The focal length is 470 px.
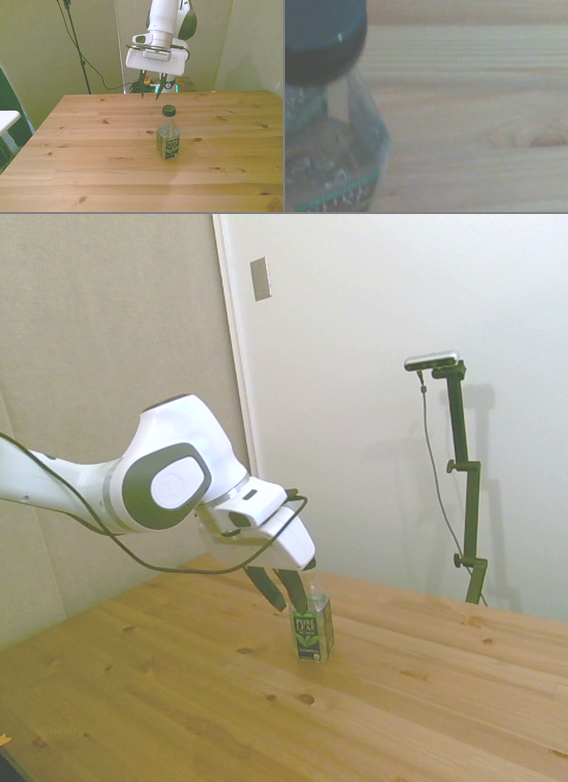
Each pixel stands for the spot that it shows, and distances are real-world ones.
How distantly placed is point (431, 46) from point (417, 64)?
2.1cm

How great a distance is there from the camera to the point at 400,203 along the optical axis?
0.312 metres

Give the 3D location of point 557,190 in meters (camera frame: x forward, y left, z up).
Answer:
(0.339, -0.095, -0.061)

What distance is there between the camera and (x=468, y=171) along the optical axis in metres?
0.332

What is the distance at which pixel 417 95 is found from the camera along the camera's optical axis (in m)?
0.351

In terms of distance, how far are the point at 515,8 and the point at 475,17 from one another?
0.038m

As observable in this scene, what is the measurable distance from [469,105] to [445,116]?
22mm

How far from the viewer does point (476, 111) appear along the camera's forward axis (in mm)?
355

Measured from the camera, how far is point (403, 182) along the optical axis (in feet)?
1.046

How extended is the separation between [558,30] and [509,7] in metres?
0.046

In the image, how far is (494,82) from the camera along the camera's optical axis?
36.9 cm

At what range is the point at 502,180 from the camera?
334mm

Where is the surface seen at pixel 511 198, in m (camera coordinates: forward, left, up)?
(0.329, -0.061, -0.066)

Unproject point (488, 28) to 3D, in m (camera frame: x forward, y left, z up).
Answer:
(0.390, -0.050, 0.063)

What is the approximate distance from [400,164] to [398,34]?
0.108 metres

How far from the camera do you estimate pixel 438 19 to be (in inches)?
15.15

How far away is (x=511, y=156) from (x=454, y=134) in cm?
4.6

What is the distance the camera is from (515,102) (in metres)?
0.364
